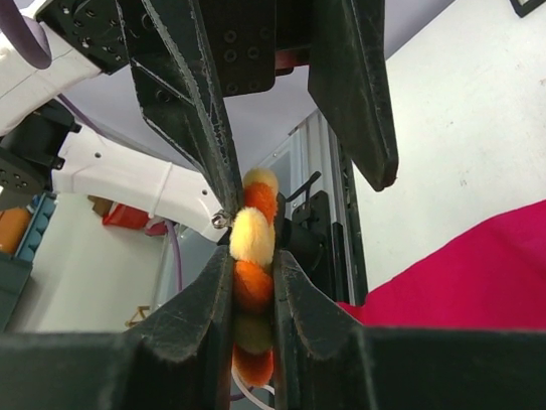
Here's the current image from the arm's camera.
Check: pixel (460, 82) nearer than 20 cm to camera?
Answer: No.
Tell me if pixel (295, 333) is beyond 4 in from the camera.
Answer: No.
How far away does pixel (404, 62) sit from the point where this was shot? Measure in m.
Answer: 0.619 m.
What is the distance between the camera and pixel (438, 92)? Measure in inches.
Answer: 21.2 in.
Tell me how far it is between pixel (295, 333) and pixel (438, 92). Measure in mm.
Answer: 528 mm.
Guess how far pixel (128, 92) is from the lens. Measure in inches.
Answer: 28.6 in.
